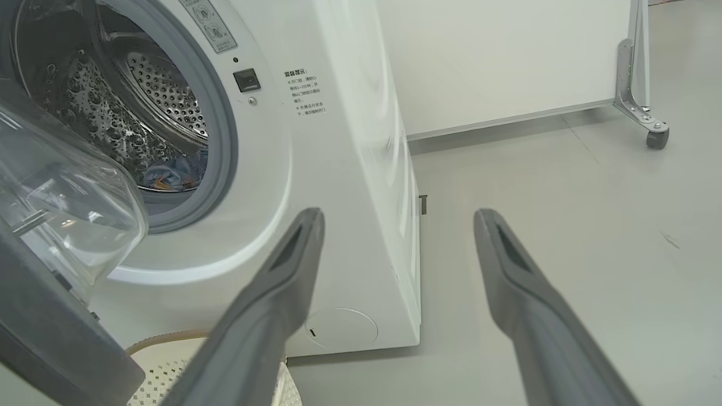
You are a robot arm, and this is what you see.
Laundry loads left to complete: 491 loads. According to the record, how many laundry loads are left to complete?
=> There are 491 loads left to complete.
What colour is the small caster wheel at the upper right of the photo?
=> Black or dark grey.
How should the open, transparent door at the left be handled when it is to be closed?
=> It should be swung shut gently by its outer rim, once nothing is caught in the opening.
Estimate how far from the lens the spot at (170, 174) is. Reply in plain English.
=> It's 22.2 inches away.
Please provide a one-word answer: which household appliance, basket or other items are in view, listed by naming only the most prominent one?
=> Washer
